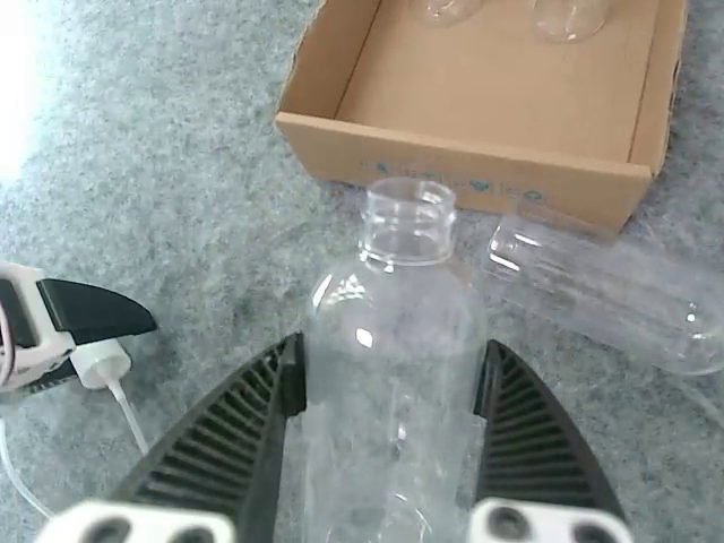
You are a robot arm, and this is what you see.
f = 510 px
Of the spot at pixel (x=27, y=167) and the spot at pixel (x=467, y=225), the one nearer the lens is the spot at pixel (x=467, y=225).
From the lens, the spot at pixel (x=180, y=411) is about 24.8 centimeters away.
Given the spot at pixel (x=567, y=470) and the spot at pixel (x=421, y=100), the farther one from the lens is the spot at pixel (x=421, y=100).
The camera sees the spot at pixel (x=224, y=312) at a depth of 26.0 centimeters.
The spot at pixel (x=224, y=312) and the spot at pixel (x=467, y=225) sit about 13.0 centimeters from each other.
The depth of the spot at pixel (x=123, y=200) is 29.9 centimeters.
